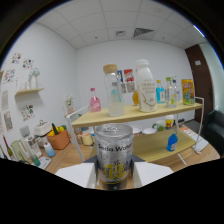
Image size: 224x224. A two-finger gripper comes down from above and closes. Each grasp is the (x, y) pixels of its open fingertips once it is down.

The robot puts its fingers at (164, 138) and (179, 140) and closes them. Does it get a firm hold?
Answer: No

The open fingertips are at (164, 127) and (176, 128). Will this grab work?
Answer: No

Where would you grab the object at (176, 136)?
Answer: [[168, 133], [179, 134]]

